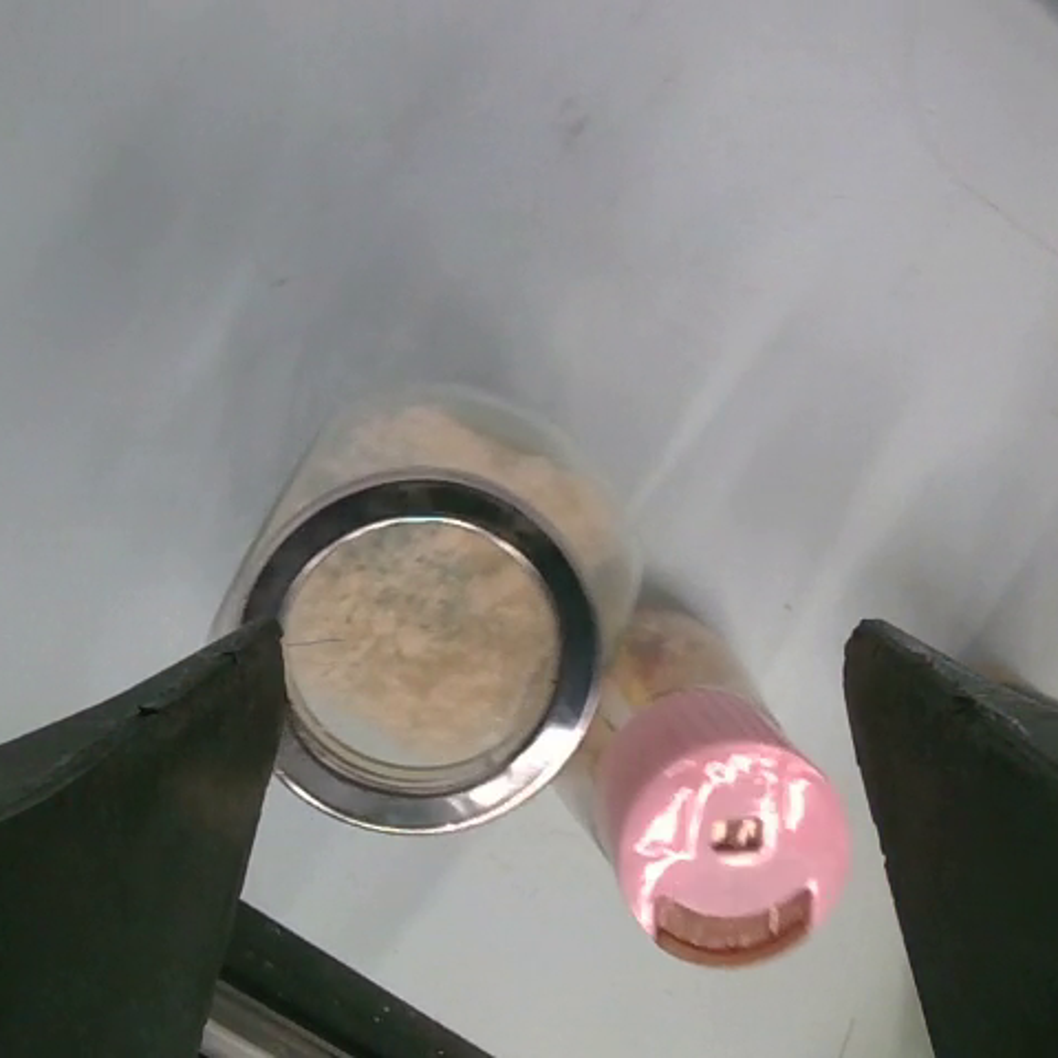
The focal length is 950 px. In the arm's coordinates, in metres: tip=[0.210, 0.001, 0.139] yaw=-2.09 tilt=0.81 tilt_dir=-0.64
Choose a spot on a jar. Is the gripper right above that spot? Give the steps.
Jar: at (439, 567)
Where the gripper would land: (545, 623)
Offset right in the image: about -0.019 m
Offset up in the image: about 0.010 m
Image right, in the arm's axes = (cos(yaw), sin(yaw)) = (cos(-2.09), sin(-2.09)) = (-0.496, -0.868)
Image up, in the arm's axes = (-sin(yaw), cos(yaw)) = (0.868, -0.496)
Move = offset right * image right + offset up * image up = -0.019 * (-0.496, -0.868) + 0.010 * (0.868, -0.496) = (0.018, 0.012) m
Goal = tip + move = (0.210, 0.001) + (0.018, 0.012) = (0.228, 0.013) m
Distance to move = sqrt(0.018^2 + 0.012^2) = 0.022 m
Lined up (within 0.02 m)? 0.022 >= 0.02, so no
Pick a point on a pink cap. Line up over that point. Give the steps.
Pink cap: at (719, 805)
Where the gripper would land: (545, 623)
Offset right in the image: about 0.032 m
Offset up in the image: about -0.036 m
Image right, in the arm's axes = (cos(yaw), sin(yaw)) = (cos(-2.09), sin(-2.09)) = (-0.496, -0.868)
Image up, in the arm's axes = (-sin(yaw), cos(yaw)) = (0.868, -0.496)
Move = offset right * image right + offset up * image up = 0.032 * (-0.496, -0.868) + (-0.036) * (0.868, -0.496) = (-0.047, -0.010) m
Goal = tip + move = (0.210, 0.001) + (-0.047, -0.010) = (0.163, -0.009) m
Distance to move = sqrt((-0.047)^2 + (-0.010)^2) = 0.048 m
Lined up before moving (within 0.02 m)? 0.048 >= 0.02, so no
